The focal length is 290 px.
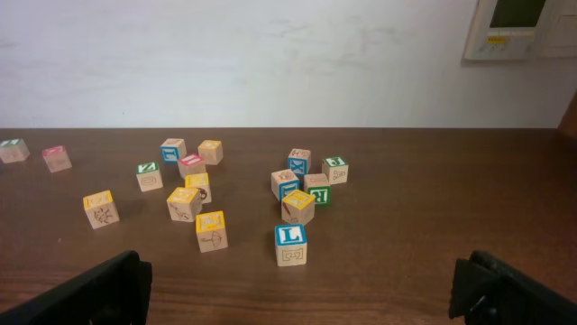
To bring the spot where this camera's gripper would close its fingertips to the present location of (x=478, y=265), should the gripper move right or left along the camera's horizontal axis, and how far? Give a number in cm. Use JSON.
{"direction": "right", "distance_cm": 5.5}

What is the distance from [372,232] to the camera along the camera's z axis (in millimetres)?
354

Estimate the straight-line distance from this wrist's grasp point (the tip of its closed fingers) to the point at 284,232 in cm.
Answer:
21.9

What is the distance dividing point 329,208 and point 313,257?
0.298 ft

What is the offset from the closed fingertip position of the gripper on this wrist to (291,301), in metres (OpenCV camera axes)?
(0.005, 0.096, 0.179)

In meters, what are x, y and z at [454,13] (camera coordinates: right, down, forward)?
(0.305, -0.267, 0.524)

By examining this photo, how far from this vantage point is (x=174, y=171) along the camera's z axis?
1.601 ft

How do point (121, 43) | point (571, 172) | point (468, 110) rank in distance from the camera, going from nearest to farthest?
point (571, 172) < point (121, 43) < point (468, 110)

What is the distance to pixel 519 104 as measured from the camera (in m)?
0.605

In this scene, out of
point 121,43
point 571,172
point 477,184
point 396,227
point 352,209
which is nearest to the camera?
point 396,227

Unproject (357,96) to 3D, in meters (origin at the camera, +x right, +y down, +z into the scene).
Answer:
(0.147, -0.135, 0.604)

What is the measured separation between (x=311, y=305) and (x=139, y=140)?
48.9 centimetres

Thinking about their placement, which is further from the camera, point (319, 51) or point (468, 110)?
point (468, 110)

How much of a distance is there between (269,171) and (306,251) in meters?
0.199

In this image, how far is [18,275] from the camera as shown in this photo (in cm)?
30.2

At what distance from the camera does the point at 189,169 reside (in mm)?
444

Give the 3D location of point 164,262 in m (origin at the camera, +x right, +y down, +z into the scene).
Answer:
(-0.132, 0.109, 0.316)

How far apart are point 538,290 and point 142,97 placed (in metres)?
0.674

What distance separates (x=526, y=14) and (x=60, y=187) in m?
0.834

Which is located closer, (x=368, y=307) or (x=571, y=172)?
(x=368, y=307)

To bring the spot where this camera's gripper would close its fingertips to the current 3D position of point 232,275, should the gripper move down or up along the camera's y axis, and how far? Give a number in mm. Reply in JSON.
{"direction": "down", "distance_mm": 82}

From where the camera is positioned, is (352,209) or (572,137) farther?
(572,137)

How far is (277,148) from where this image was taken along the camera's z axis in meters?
0.554

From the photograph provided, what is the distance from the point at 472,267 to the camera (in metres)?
0.083

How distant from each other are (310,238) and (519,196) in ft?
1.039

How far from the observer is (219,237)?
1.059ft

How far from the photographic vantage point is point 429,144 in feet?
1.851
